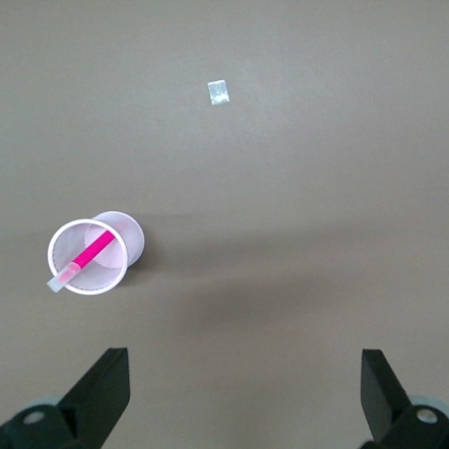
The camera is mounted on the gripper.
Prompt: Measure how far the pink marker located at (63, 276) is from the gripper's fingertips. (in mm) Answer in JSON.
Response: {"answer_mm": 363}

